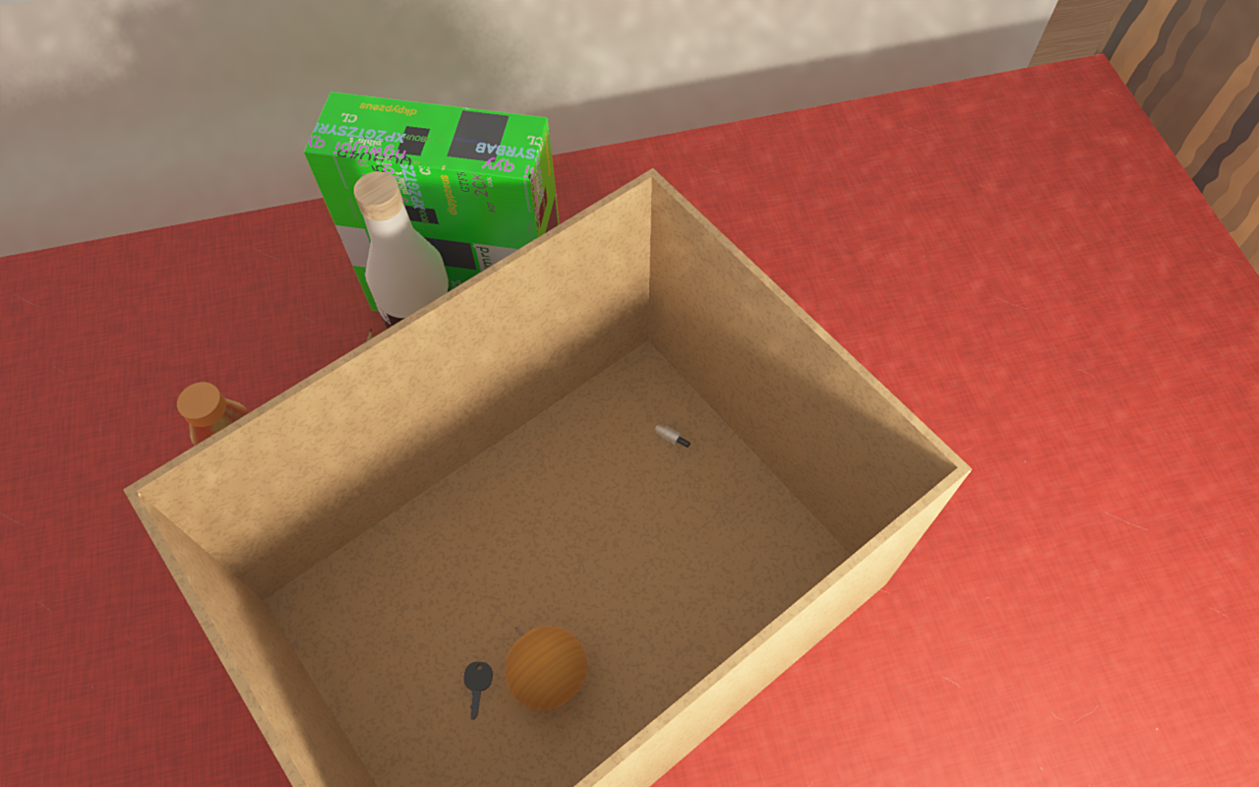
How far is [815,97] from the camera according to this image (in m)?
1.18

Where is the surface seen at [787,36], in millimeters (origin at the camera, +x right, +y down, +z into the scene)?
(180, -407, 1079)

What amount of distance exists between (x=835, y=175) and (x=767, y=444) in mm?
337

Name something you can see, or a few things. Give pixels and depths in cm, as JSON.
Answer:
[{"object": "key", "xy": [477, 683], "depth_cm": 70.9}, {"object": "box", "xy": [441, 176], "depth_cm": 69.8}]

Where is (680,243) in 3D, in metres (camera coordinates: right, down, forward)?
(0.037, -0.110, 0.694)

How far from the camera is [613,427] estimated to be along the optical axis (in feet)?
2.68

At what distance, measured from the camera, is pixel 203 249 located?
917 millimetres

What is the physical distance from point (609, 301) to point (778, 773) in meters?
0.38

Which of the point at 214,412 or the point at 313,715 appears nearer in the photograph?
the point at 313,715

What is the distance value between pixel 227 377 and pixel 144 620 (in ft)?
0.72

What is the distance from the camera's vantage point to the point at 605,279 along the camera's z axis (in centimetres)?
73.2

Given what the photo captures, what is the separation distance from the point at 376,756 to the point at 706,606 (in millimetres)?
268

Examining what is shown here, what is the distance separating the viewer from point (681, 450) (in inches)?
31.75

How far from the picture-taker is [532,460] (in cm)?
80.2

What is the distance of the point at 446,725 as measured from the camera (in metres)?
0.70

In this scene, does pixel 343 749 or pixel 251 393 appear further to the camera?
pixel 251 393

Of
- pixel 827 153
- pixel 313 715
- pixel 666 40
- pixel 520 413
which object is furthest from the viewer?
pixel 666 40

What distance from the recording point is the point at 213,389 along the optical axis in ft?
2.24
